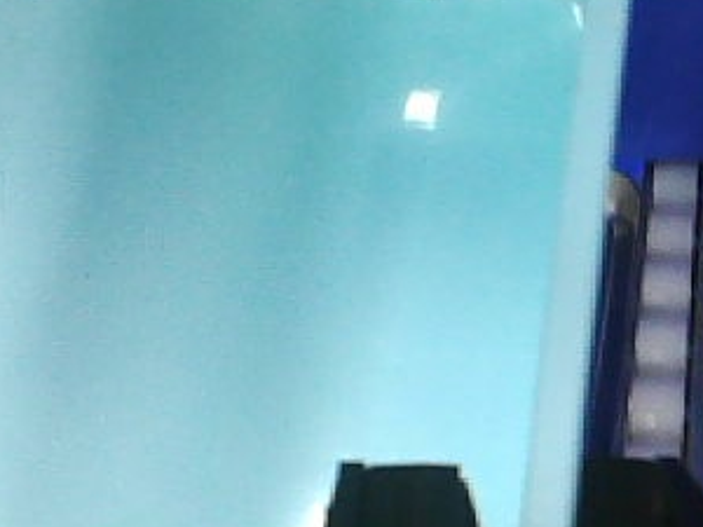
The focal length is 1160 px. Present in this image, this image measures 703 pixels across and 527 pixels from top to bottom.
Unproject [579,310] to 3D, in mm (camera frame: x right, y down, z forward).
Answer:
(25, 5, 127)

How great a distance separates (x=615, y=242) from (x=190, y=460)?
14.64 inches

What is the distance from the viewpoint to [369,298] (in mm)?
208

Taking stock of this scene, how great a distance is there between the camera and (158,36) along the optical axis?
0.227m

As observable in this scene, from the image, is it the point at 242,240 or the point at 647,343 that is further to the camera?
the point at 647,343

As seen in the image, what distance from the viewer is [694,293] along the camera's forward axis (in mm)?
502

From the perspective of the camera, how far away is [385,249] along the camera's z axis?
0.210 metres

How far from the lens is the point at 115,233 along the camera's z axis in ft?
0.721

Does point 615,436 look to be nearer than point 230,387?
No

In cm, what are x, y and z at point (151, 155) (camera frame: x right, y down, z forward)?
(-3.6, -2.0, 22.0)

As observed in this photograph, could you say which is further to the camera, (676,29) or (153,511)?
(676,29)

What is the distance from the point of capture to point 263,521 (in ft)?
0.682

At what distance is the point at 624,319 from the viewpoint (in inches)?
19.64

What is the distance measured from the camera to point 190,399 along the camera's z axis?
0.690 feet

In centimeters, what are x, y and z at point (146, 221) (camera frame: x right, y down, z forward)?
(-3.7, -0.8, 21.9)

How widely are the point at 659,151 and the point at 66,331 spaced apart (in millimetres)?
390

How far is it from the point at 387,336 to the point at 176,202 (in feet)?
0.152

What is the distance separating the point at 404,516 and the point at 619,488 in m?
0.021

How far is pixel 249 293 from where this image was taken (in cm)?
21.4

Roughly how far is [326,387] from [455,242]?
35 mm
